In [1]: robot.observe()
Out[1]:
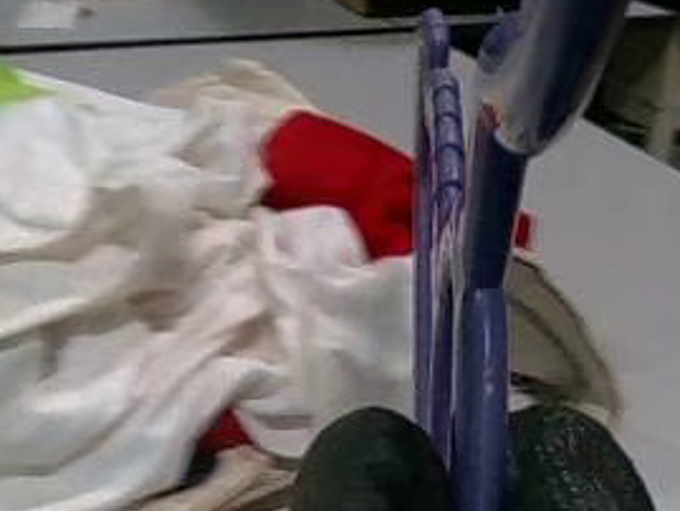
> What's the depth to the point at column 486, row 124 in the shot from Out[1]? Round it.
7 centimeters
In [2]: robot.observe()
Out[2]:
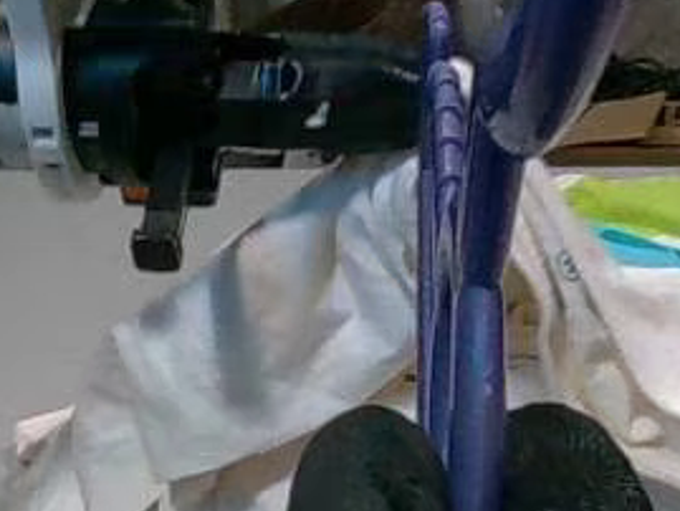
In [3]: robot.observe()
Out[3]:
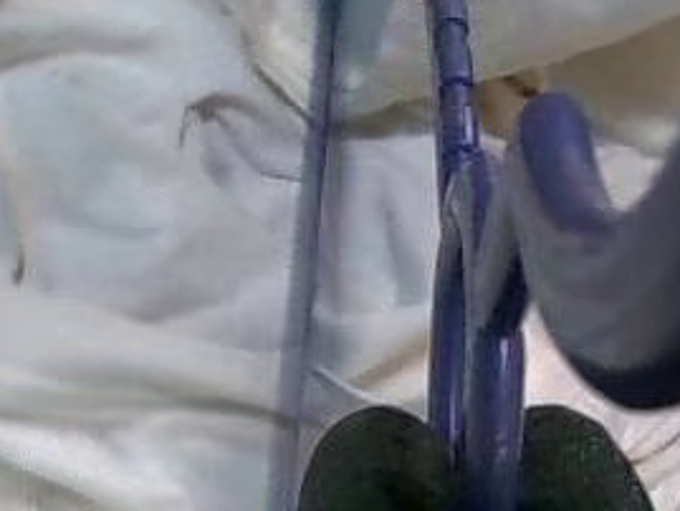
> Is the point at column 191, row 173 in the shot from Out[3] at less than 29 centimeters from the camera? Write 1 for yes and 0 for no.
1
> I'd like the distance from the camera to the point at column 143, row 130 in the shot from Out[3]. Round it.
18 centimeters
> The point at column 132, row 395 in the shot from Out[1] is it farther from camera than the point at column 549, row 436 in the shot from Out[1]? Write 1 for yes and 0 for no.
1
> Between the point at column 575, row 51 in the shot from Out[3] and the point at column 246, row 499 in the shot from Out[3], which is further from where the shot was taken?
the point at column 575, row 51 in the shot from Out[3]
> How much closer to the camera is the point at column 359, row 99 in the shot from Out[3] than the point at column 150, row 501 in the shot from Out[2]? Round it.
14 centimeters
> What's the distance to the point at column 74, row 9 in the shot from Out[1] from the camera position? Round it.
103 centimeters
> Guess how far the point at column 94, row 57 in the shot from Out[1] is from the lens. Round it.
90 centimeters
